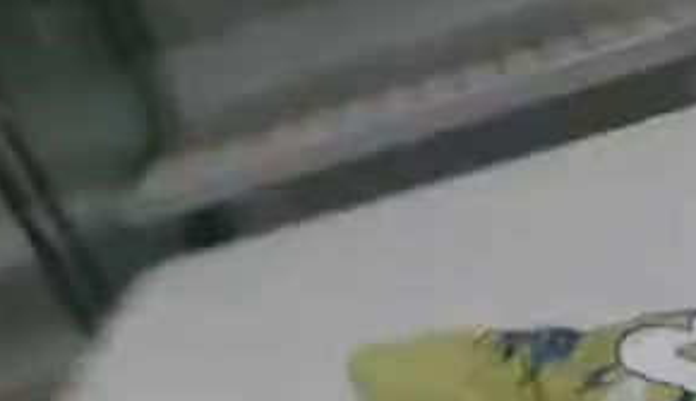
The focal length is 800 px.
Report the depth value at the surface at column 78, row 159. Give it in cm. Leave out the unit.
108.6
What distance separates the surface at column 114, row 22 from the camera? Give it in cm. Leave out the unit.
135.3
Which one is deeper in the image, the surface at column 375, row 34 or the surface at column 570, row 188?
surface at column 375, row 34
For the surface at column 188, row 37 and the surface at column 418, row 92, which is farther from the camera?
surface at column 188, row 37
Estimate the distance from the camera to the surface at column 68, row 169. Give it in cm. Leave out the unit.
104.9
